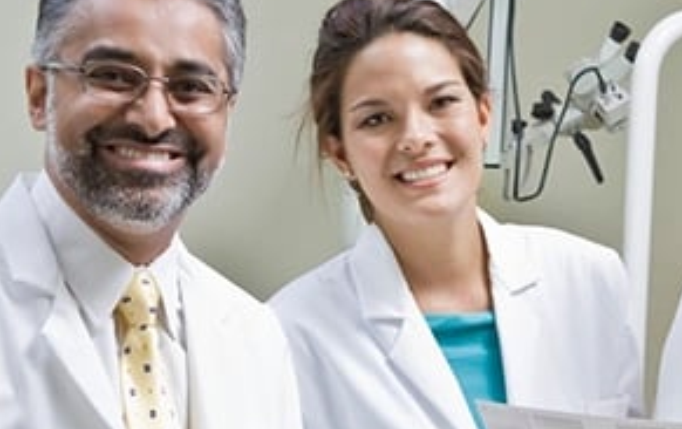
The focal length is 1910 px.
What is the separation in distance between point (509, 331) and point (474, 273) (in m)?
0.10

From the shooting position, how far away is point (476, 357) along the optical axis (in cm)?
204

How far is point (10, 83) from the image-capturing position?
115 inches

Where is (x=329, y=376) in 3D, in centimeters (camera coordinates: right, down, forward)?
(-1, 17, 199)

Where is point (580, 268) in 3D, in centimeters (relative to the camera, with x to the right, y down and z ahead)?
(26, 6, 210)

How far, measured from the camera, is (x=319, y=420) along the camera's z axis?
1972 millimetres

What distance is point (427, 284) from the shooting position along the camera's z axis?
81.6 inches

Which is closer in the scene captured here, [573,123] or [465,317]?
[465,317]

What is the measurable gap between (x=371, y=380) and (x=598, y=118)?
0.83 metres

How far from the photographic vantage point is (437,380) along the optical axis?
6.48 ft

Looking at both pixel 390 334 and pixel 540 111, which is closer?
pixel 390 334

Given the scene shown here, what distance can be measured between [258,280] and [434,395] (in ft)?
4.03

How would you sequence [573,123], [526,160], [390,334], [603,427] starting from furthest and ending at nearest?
[526,160] → [573,123] → [390,334] → [603,427]

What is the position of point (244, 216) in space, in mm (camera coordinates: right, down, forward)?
(-158, 4, 3160)

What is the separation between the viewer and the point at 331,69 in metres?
2.02

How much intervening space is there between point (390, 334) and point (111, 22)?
1.73 feet

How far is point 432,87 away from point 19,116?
1125 mm

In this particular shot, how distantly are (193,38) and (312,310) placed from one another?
47 cm

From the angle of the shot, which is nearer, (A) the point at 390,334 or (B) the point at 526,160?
(A) the point at 390,334

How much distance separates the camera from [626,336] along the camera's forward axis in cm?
209

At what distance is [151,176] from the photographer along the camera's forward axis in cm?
163

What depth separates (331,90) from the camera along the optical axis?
2.02 meters

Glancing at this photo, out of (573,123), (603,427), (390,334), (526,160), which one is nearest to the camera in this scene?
(603,427)
